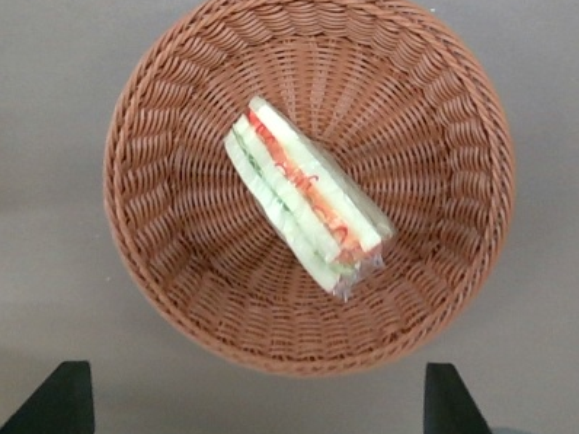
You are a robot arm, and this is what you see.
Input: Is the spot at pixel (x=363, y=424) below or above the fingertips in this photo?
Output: below
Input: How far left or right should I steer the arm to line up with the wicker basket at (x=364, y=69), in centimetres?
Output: 5.8 centimetres to the right
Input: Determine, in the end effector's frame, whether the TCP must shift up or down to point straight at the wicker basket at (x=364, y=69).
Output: up
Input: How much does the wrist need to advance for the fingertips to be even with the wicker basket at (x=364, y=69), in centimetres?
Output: 27.7 centimetres
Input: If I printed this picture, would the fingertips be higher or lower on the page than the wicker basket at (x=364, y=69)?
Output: lower
